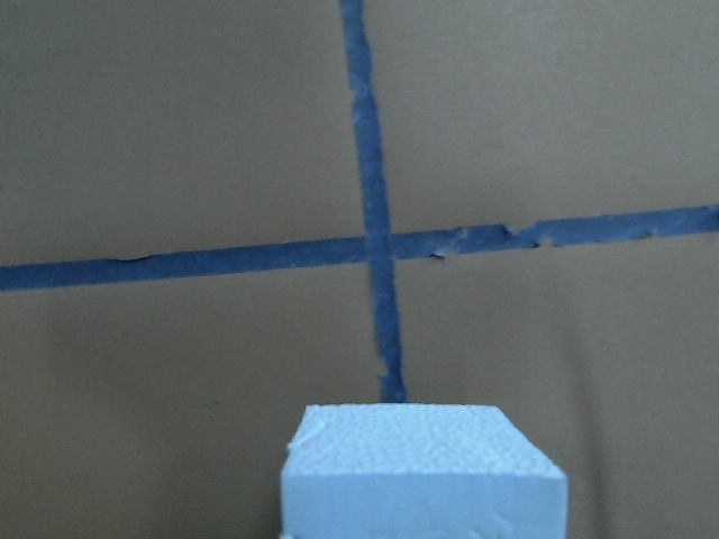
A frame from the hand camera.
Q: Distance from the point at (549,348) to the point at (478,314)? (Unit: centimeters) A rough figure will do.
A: Roughly 3 centimeters.
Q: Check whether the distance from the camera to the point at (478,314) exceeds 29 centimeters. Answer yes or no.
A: No.
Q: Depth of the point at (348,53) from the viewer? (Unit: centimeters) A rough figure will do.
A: I'd estimate 21 centimeters.
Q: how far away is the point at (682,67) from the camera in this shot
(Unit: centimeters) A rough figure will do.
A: The point at (682,67) sits about 20 centimeters away.
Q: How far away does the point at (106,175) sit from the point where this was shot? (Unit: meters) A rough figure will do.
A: It's about 0.21 meters away.
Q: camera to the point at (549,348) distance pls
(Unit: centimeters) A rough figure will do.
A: Roughly 20 centimeters.
